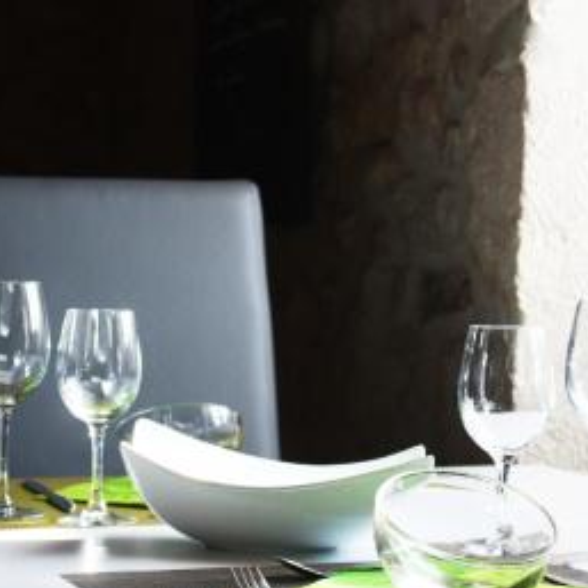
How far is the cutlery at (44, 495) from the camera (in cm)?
166.1
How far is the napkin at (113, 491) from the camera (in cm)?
171.3
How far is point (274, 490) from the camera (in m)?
1.389
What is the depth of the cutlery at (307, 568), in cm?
129.7
